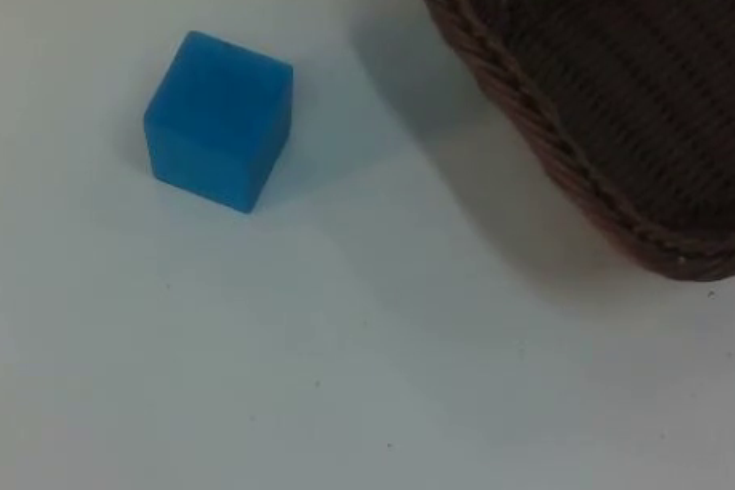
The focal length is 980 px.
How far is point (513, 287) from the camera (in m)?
0.435
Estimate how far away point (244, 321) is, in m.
0.429
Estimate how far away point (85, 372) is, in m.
0.420
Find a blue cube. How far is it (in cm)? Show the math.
Pixel: (218, 120)
Edges: (191, 191), (245, 49)
Size in pixels = sqrt((245 - 191)^2 + (191 - 49)^2) = 152 px
Actual size: about 6.6 cm
Depth = focal length * actual size / size in pixels = 980 * 6.6 / 152 = 42.6 cm
